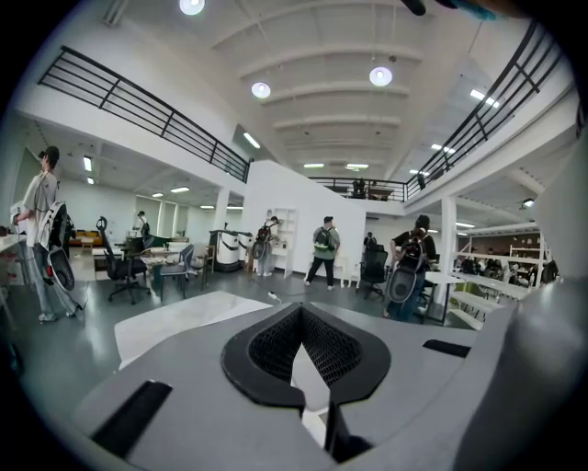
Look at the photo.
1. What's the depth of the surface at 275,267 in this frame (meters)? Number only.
4.03
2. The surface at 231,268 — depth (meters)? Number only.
3.20
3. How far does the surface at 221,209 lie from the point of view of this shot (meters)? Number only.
3.71
